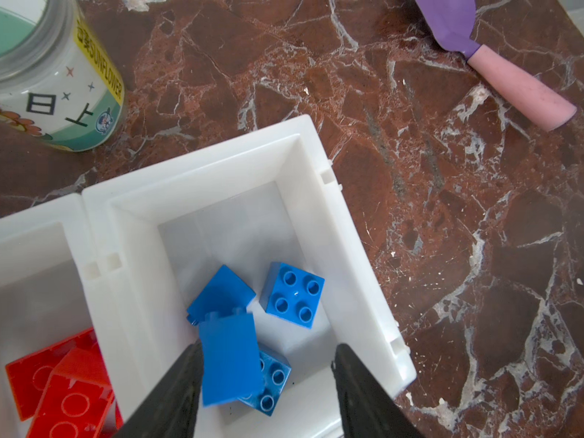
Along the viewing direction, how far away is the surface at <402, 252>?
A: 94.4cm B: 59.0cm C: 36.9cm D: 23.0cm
D
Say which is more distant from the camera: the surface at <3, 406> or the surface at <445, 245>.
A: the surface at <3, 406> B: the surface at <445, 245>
B
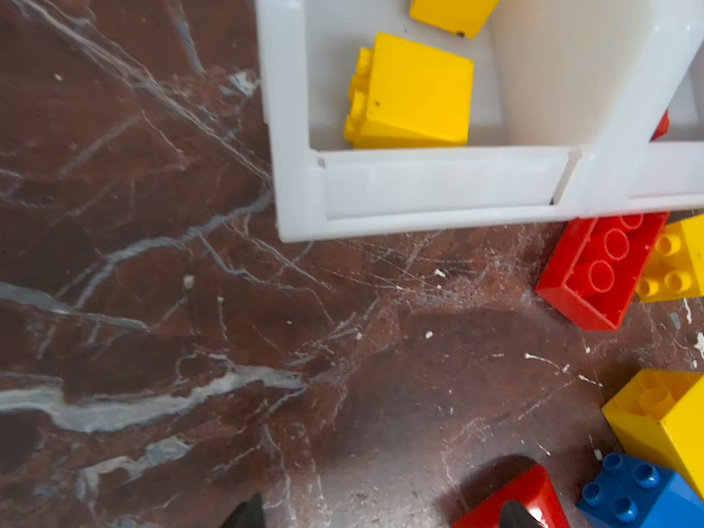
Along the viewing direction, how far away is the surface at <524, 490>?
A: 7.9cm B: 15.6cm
B
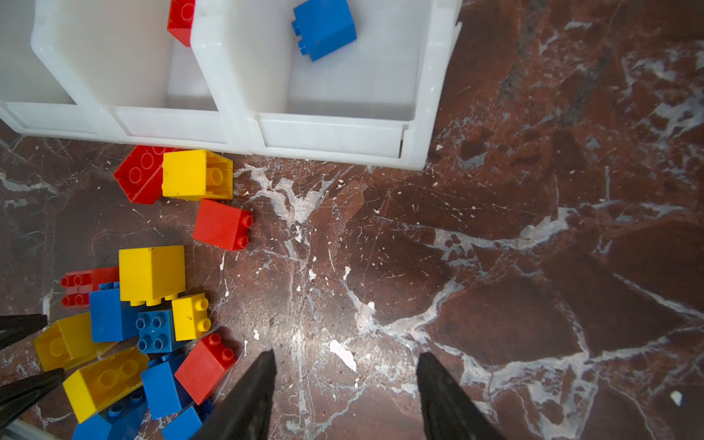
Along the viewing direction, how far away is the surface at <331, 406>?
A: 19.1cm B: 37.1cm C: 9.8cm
A
